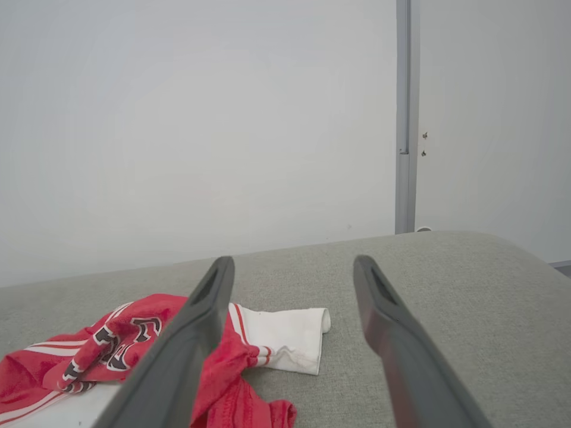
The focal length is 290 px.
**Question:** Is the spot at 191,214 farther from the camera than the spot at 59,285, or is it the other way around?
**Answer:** the spot at 191,214

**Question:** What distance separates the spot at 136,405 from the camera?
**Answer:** approximately 59mm

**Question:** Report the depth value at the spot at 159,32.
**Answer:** approximately 493mm

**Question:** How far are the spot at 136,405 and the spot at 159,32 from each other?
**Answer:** approximately 586mm

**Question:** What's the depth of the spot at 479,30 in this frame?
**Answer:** approximately 561mm

